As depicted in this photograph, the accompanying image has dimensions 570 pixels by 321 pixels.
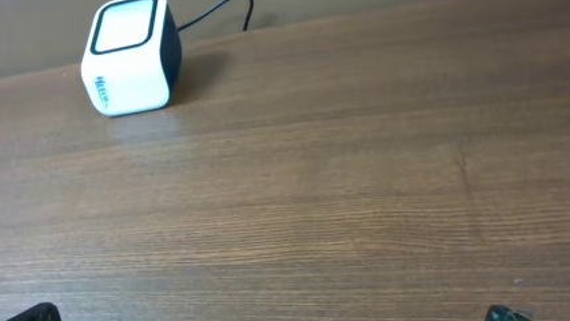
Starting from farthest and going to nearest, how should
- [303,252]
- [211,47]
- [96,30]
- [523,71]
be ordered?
[211,47]
[96,30]
[523,71]
[303,252]

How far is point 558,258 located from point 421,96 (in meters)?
0.182

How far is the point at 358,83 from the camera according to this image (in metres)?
0.418

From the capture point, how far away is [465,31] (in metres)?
0.456

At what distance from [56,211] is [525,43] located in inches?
17.75

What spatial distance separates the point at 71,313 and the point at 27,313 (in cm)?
22.2

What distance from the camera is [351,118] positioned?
0.377 m

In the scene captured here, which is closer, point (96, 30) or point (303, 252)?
point (303, 252)

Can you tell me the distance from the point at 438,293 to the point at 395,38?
318 mm

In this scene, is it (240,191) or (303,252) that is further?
(240,191)

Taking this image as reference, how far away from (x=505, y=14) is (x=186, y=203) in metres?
0.387

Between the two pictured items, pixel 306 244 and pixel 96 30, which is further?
pixel 96 30

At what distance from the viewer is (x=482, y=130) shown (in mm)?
330

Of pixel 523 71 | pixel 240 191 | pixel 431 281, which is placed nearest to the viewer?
pixel 431 281

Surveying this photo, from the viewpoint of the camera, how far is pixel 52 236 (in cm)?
33.8

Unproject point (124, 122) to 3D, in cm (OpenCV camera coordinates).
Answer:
(-17.1, -4.0, 45.6)

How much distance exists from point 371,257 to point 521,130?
157 millimetres

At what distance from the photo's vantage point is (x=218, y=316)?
0.824 ft

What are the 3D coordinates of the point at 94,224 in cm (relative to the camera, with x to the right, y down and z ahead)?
(-15.2, 5.0, 33.9)

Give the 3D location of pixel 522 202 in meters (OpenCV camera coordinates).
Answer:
(0.147, 0.026, 0.272)

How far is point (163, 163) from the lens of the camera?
0.383 meters

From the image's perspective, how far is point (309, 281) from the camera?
10.16 inches

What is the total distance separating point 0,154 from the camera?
0.462 m
